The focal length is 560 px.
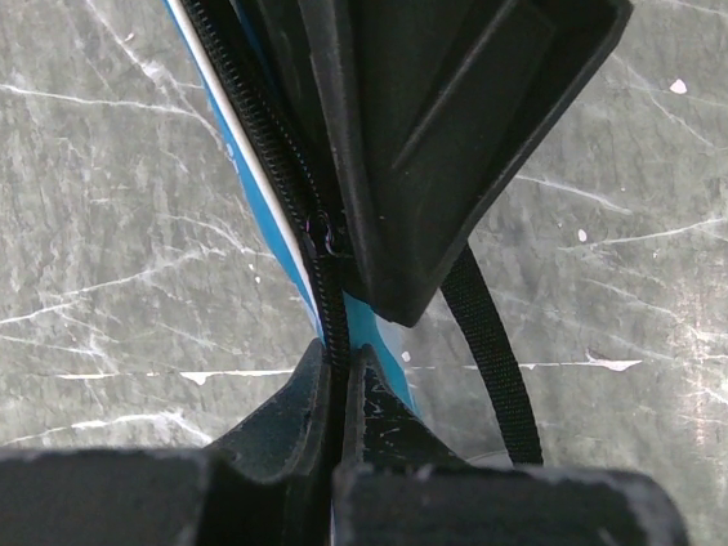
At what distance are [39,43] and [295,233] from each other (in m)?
0.431

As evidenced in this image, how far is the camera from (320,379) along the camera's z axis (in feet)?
0.368

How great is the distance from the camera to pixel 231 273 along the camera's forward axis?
41.5cm

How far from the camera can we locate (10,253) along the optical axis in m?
0.457

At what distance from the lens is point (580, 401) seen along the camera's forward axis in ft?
1.198

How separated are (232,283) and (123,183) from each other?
117mm

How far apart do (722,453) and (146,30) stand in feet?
1.631

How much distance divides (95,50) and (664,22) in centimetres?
40.0

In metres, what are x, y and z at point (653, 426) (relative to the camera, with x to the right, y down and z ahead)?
(0.190, 0.101, 0.356)

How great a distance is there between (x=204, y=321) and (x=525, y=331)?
23.5 cm

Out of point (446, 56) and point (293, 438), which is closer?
point (293, 438)

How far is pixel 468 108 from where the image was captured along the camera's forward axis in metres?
0.112

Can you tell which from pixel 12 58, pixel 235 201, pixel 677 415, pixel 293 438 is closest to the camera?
pixel 293 438

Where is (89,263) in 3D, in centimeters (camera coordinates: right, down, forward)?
(-21.7, -0.7, 44.1)

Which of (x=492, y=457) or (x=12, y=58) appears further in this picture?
(x=12, y=58)

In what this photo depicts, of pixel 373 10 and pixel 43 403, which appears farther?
pixel 43 403

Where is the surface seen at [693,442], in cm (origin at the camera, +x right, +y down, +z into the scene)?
(21.4, 11.0, 35.1)

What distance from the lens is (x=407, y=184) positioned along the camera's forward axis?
0.112 metres

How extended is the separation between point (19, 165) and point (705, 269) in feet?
1.671

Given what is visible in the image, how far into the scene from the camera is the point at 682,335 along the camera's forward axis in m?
0.349

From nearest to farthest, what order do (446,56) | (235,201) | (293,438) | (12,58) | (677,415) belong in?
(293,438)
(446,56)
(677,415)
(235,201)
(12,58)

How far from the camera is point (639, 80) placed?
0.347 meters

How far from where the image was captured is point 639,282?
35.3 cm
